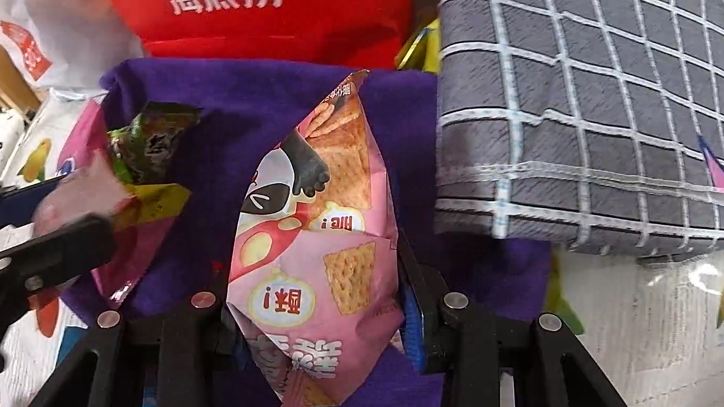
To pick up the pink panda-print cracker packet, how wide is it across, in inches? A rough figure will do. Just the number.
2

